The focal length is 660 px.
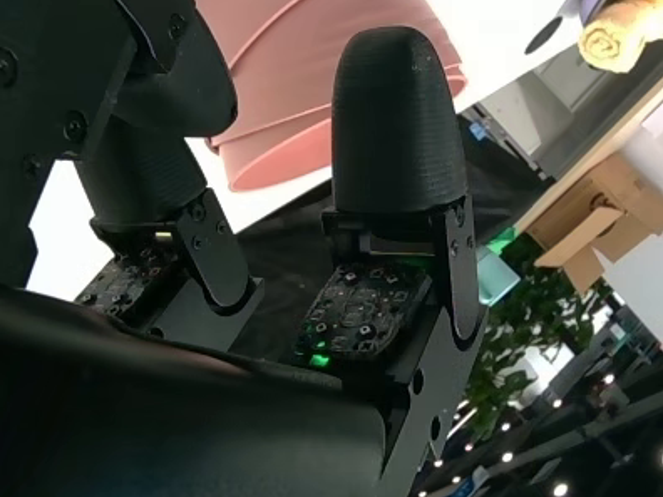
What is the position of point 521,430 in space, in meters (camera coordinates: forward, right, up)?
(4.793, 1.408, -1.355)

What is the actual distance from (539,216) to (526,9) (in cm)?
178.6

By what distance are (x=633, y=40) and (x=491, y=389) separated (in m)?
3.655

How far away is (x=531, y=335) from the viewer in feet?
12.590

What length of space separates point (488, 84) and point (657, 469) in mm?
4554

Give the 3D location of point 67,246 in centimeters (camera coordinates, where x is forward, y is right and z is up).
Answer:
(41.2, -15.6, 0.1)

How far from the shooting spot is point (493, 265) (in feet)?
3.912

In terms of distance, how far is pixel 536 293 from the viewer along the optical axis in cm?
362.0

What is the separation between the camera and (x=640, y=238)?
2247mm

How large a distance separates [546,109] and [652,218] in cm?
56.8

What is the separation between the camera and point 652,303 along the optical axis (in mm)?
2480

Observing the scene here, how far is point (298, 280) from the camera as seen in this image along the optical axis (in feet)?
3.438

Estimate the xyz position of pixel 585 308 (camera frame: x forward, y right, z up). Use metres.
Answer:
(3.797, 1.506, -0.359)

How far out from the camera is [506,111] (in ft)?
6.671

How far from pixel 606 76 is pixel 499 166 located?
0.909 m

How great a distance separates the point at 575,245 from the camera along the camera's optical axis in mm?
2234

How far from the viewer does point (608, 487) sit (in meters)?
4.596
